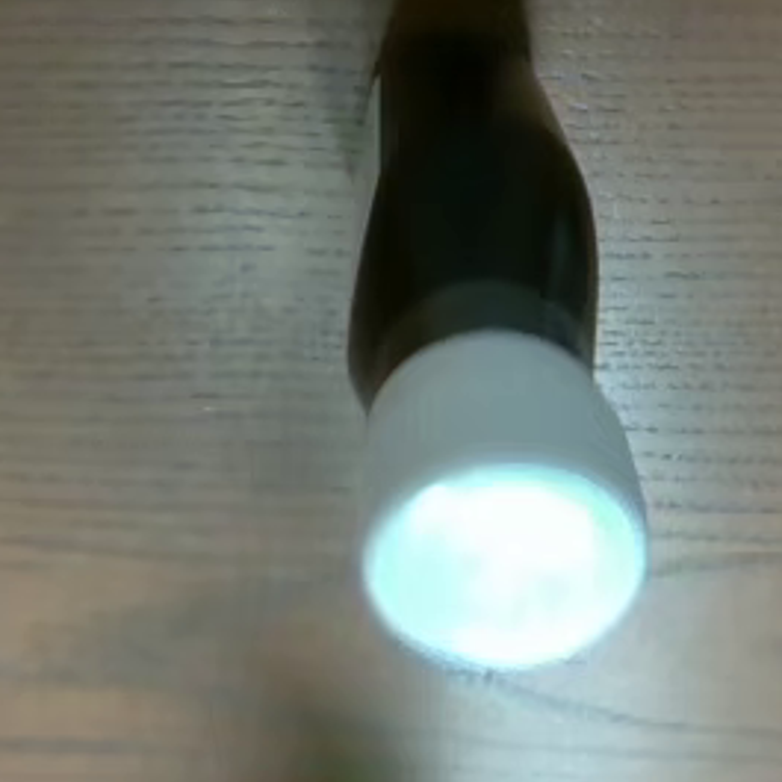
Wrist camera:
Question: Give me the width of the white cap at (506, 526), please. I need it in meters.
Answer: Best guess: 0.027m.

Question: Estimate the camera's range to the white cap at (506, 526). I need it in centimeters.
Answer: The white cap at (506, 526) sits about 9.2cm away.

